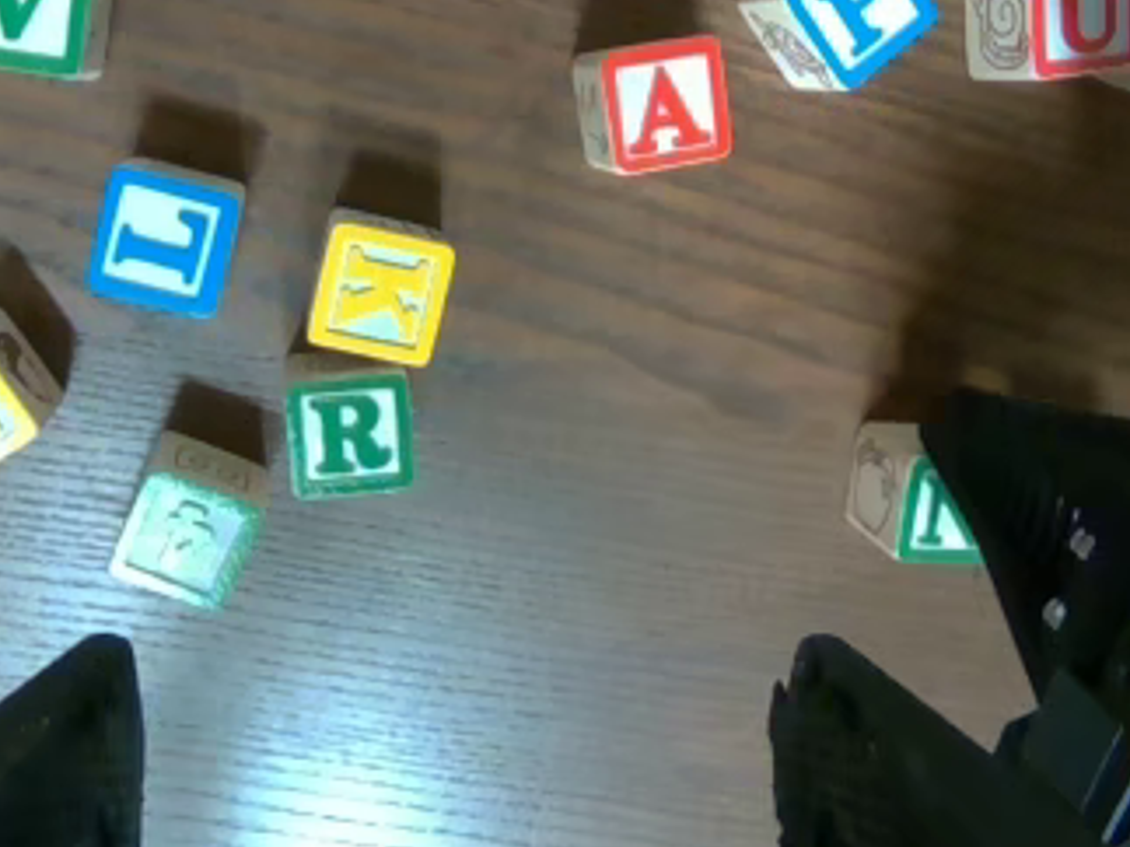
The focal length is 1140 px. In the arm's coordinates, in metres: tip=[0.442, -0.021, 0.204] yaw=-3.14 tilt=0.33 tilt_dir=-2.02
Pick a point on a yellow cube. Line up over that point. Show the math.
Yellow cube: at (376, 288)
Where the gripper would land: (332, 320)
Offset right in the picture ≈ 0.010 m
Offset up in the picture ≈ 0.007 m
Picture right, in the arm's axes = (cos(yaw), sin(yaw)) = (cos(-3.14), sin(-3.14)) = (-1.000, -0.002)
Picture up, in the arm's axes = (-sin(yaw), cos(yaw)) = (0.002, -1.000)
Move = offset right × picture right + offset up × picture up = 0.010 × (-1.000, -0.002) + 0.007 × (0.002, -1.000) = (-0.010, -0.007) m
Target = tip + move = (0.442, -0.021) + (-0.010, -0.007) = (0.432, -0.028) m
Length of the move = √((-0.010)² + (-0.007)²) = 0.012 m
Lined up before the move (within 0.02 m)? 0.012 < 0.02, so yes
